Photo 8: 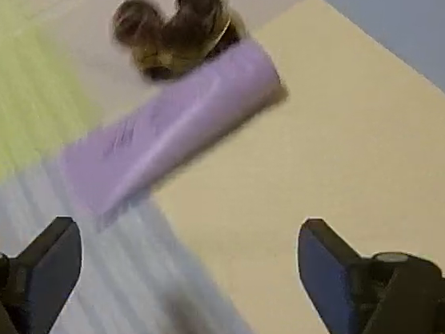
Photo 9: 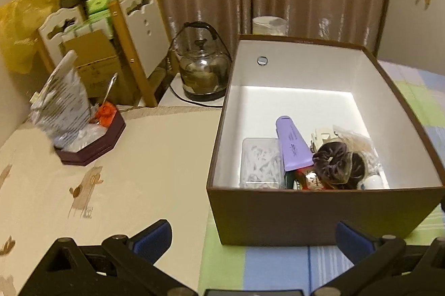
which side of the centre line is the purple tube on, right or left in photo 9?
Right.
